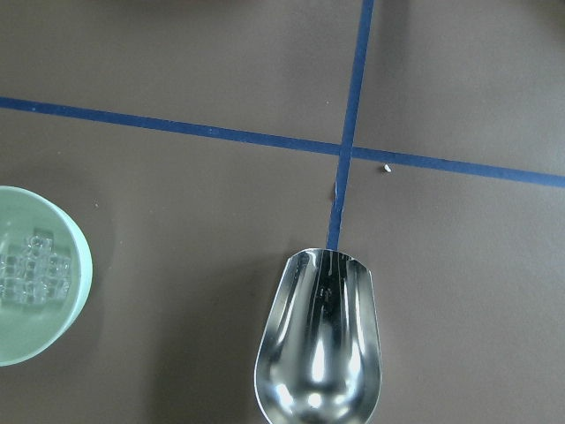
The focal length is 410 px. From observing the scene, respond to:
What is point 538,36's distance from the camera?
0.368 meters

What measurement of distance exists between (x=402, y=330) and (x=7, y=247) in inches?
13.84

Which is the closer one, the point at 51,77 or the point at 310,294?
the point at 310,294

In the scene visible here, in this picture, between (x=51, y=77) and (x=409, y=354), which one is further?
(x=51, y=77)

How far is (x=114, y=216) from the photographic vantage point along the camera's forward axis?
366 millimetres

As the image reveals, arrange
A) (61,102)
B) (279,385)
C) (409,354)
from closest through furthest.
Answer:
(279,385), (409,354), (61,102)

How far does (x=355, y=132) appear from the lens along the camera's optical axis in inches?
14.39

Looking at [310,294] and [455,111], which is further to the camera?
[455,111]

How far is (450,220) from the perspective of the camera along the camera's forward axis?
35.8 centimetres

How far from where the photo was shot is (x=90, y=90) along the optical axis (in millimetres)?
375

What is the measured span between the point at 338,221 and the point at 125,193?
0.192 m

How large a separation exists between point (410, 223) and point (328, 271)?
8.4cm

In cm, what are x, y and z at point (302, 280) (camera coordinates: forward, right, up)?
(34.1, 1.6, -5.8)

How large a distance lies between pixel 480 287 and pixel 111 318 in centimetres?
32.3

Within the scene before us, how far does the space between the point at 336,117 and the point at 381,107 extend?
4.2 cm

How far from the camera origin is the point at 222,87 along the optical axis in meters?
0.372

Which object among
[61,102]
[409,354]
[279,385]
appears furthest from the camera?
[61,102]

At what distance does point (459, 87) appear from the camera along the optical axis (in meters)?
0.367

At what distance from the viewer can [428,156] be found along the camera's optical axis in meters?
0.363

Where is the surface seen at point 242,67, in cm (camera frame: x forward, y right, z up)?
(37.3, -3.8, 13.1)

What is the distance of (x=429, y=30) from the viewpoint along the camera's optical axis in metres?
0.371

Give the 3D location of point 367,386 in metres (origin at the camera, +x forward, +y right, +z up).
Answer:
(0.318, 0.065, -0.137)

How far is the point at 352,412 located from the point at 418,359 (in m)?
0.079
